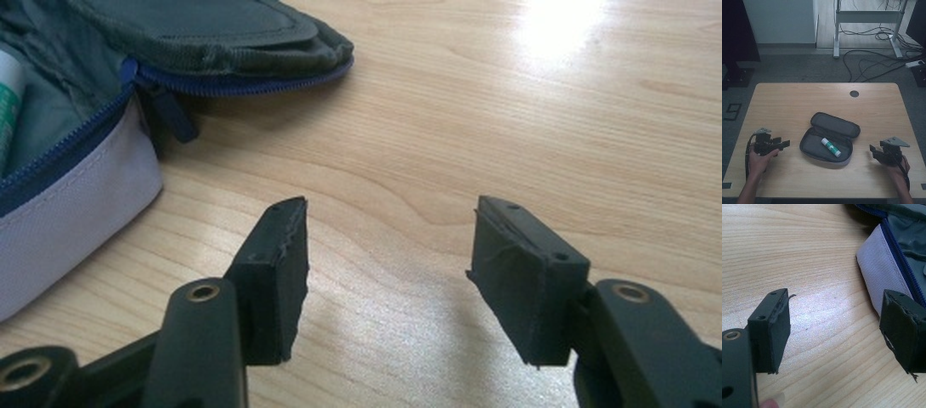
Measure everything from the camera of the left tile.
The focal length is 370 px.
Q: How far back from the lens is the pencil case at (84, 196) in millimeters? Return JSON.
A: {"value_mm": 128}
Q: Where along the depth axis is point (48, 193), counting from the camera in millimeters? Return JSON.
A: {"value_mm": 119}
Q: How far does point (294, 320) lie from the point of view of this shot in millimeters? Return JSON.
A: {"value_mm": 81}
